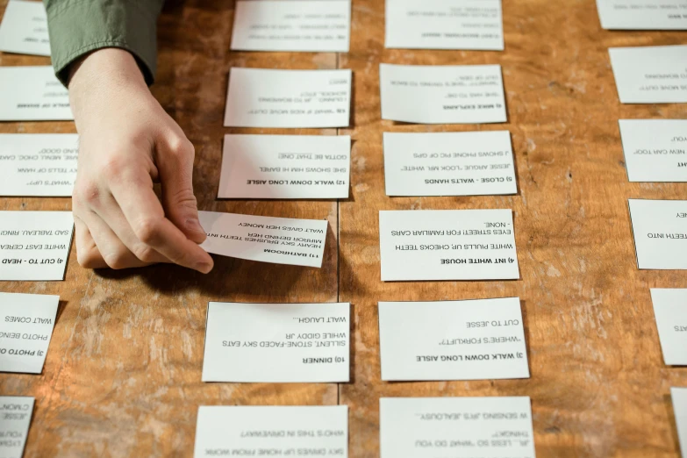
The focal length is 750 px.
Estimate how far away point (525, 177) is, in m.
0.55
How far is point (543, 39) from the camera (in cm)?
61.9
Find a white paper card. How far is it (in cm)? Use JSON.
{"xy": [453, 339], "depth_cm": 49.7}
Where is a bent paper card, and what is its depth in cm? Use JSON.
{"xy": [272, 430], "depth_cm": 47.4}
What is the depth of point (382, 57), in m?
0.61
